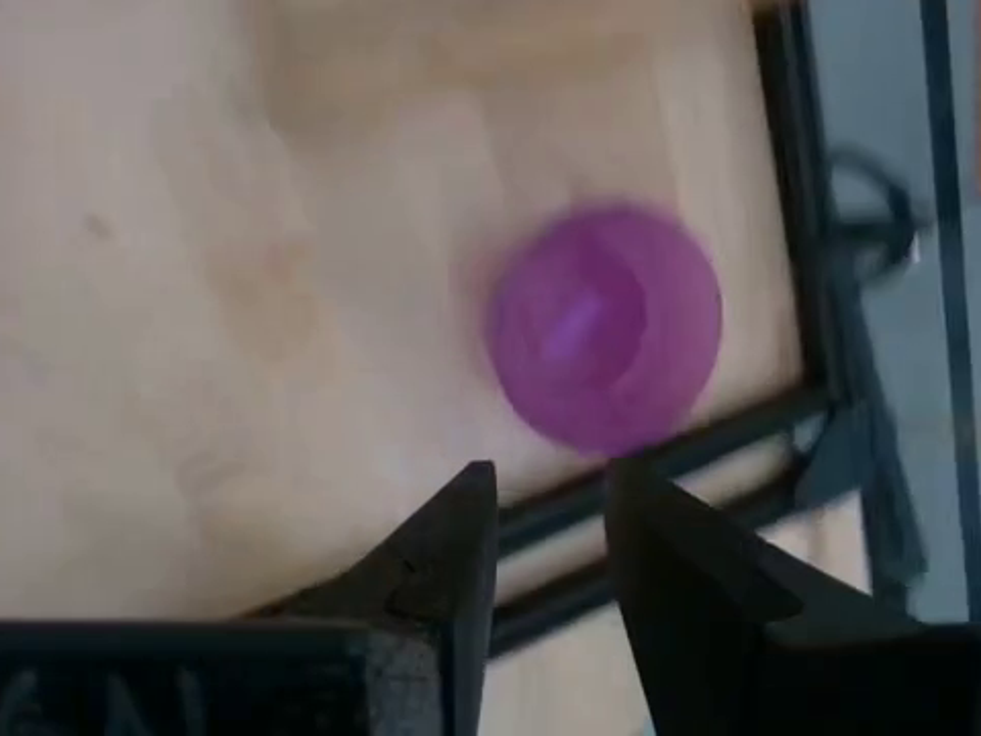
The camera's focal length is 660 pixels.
how much to nudge the hand left or right for the purple bowl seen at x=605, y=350
[metres] Answer: right 0.054 m
What is the remaining forward travel for the fingers to reach the purple bowl? [metres] Answer: 0.239 m
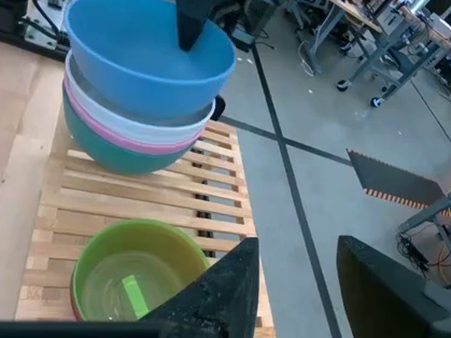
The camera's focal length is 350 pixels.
how much to nudge the hand left or right for the white bowl seen at x=137, y=113
[metres] Answer: left 0.121 m
What is the remaining forward travel for the fingers to reach the white bowl seen at x=137, y=113? [metres] Answer: 0.211 m
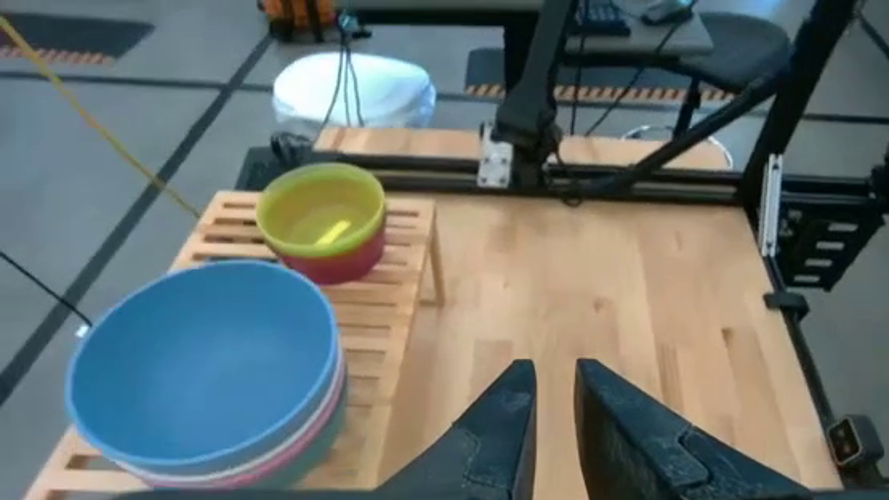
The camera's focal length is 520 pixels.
how much to nudge the hand left or right for the red bowl seen at x=349, y=260
[metres] Answer: left 0.165 m
What is the remaining forward travel for the fingers to reach the red bowl seen at x=349, y=260? [metres] Answer: 0.362 m
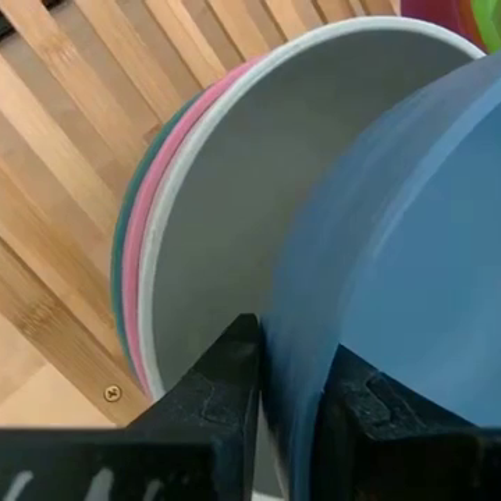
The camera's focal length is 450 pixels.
how much to nudge the hand left or right for the white bowl seen at x=242, y=209
[metres] Answer: left 0.006 m
What is the remaining forward travel for the fingers to reach the white bowl seen at x=242, y=209? [metres] Answer: 0.073 m
